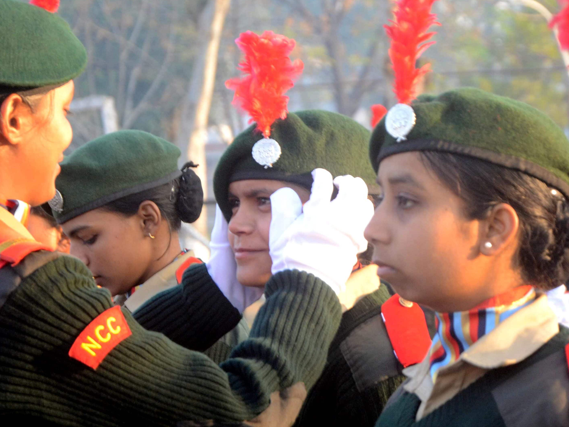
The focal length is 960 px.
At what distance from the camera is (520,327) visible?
207 cm

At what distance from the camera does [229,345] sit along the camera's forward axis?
313 cm

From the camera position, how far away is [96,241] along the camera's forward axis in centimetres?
347

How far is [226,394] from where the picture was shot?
196cm

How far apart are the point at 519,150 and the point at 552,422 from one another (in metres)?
0.59

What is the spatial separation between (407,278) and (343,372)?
46cm

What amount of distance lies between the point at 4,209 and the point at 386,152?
87 cm

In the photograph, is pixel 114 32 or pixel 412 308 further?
pixel 114 32

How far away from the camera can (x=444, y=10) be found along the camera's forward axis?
2152 centimetres

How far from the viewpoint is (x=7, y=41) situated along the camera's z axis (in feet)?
6.63

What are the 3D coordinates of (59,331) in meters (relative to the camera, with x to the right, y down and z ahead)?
(-0.44, 0.23, 1.86)

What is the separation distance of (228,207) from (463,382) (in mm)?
1114

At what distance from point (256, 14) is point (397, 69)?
19.8 metres

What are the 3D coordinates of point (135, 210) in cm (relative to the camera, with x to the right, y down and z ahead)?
(-54, -1, 349)

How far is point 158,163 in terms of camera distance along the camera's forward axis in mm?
3586

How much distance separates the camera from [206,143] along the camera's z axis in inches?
861

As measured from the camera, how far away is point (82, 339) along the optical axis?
1.86 m

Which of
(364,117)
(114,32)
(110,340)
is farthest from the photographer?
(364,117)

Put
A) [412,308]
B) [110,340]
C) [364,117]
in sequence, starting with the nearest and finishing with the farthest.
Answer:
[110,340]
[412,308]
[364,117]

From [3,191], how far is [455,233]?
39.7 inches

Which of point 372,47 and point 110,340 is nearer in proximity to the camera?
point 110,340

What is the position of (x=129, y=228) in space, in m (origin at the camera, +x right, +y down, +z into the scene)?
(-0.56, 0.05, 3.47)
